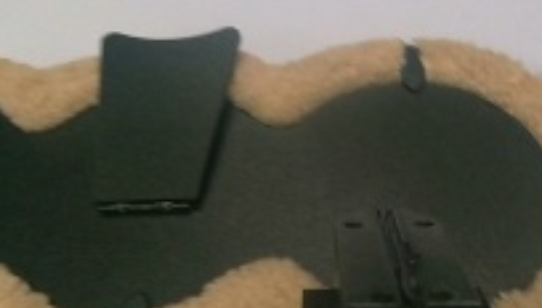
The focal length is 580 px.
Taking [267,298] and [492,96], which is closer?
[267,298]

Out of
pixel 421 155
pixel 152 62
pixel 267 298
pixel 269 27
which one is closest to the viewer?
pixel 267 298

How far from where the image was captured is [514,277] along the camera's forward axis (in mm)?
153

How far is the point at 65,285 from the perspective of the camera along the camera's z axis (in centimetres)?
17.1

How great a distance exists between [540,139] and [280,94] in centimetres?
8.8

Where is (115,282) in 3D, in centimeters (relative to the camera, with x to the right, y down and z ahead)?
(-4.4, 3.7, 16.9)

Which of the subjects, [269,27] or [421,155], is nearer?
[421,155]

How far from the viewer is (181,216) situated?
181 millimetres

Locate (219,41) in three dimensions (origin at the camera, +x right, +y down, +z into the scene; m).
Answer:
(-0.018, -0.040, 0.216)

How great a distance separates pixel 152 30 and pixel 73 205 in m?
0.116

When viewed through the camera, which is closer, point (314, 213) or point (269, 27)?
point (314, 213)

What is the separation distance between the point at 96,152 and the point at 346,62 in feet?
0.298

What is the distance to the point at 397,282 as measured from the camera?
82 mm

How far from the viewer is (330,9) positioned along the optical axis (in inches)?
10.83

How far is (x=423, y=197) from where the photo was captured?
6.83 inches

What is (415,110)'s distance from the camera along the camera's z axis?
7.67 inches

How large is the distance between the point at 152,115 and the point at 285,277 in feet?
0.254

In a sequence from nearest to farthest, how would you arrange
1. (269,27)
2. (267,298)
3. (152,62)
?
(267,298), (152,62), (269,27)

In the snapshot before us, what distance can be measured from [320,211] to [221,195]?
3.2cm

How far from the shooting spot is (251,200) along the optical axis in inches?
7.12

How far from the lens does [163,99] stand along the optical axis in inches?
8.13

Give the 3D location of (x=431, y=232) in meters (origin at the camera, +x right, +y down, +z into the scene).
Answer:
(0.029, 0.014, 0.100)

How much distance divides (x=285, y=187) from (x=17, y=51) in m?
0.164
